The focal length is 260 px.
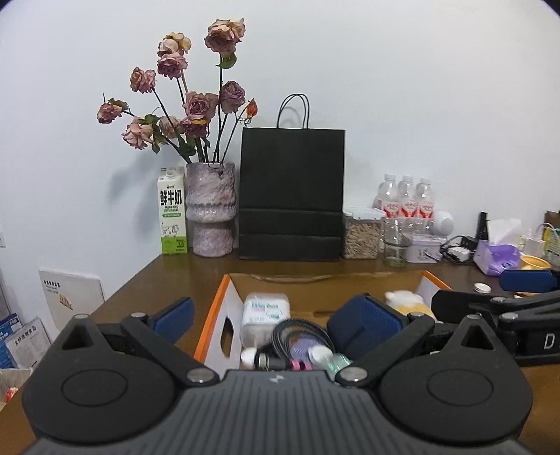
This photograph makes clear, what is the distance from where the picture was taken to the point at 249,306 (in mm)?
342

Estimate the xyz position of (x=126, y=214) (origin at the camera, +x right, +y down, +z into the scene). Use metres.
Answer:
(-0.500, -0.066, 0.752)

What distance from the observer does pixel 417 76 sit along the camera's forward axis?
2.054 feet

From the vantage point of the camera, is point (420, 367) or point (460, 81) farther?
point (460, 81)

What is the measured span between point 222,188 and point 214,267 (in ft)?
0.62

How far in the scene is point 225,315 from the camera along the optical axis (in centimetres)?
30.1

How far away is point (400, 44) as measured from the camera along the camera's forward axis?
1.965ft

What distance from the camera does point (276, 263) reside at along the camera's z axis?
0.64 meters

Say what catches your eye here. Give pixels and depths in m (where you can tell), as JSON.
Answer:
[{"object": "coiled black cable", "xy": [297, 330]}, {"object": "milk carton", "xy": [172, 215], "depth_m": 0.648}, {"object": "cardboard box", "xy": [224, 307], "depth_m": 0.307}, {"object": "yellow plush toy", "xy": [406, 301], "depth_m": 0.335}, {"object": "black paper bag", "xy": [292, 196], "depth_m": 0.620}, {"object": "navy pouch", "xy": [364, 323]}]

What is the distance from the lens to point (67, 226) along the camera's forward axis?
766mm

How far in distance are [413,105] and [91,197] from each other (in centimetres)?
110.6

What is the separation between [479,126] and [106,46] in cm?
135.9

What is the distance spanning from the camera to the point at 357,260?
65.1 centimetres

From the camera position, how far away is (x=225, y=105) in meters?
0.51

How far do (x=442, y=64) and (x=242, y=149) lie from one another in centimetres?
73.1

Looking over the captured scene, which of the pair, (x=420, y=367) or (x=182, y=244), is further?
(x=182, y=244)

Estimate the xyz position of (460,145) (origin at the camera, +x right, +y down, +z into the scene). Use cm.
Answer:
(60.1, -29.5, 67.3)

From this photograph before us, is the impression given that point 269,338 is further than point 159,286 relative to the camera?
No
